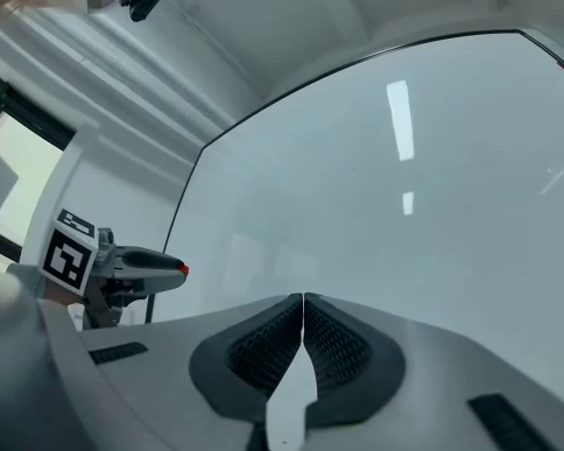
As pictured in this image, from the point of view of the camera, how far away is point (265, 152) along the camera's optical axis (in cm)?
40.3

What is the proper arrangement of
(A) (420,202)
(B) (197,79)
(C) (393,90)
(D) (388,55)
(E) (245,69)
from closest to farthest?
1. (A) (420,202)
2. (C) (393,90)
3. (D) (388,55)
4. (B) (197,79)
5. (E) (245,69)

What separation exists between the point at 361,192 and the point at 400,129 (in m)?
0.120

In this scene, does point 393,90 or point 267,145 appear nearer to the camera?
point 393,90

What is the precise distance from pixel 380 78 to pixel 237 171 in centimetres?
40.8

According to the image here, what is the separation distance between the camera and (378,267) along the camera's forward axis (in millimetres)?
181

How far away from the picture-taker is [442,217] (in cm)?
14.7

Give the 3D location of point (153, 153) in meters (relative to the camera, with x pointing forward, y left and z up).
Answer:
(1.092, 0.952, 0.497)

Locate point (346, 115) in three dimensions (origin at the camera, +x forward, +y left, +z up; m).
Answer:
(0.279, -0.119, 0.205)

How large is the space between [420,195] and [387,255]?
83mm

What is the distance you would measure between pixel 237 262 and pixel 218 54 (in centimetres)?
226.5

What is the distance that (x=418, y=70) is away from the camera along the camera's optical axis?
20.2 cm

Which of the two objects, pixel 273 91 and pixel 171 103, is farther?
pixel 273 91

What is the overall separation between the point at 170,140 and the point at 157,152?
0.136 meters

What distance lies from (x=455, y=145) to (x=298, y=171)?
0.248m

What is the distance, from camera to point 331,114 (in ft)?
1.005

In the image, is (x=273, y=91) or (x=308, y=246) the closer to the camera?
(x=308, y=246)

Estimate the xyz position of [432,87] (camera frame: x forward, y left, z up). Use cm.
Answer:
(18.0, -25.0, 22.8)

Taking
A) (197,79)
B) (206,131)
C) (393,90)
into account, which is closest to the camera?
(393,90)

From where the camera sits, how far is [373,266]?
184 mm

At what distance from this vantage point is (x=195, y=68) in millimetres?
1206

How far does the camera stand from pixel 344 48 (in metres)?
1.261

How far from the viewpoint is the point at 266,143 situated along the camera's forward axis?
0.412m
